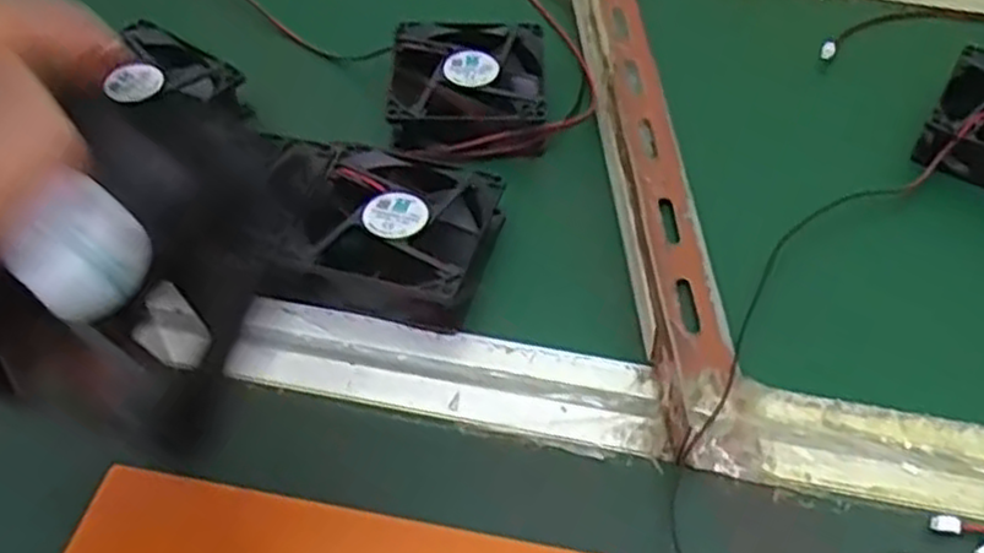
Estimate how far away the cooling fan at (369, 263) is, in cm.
40.0
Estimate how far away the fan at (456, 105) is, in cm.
46.2
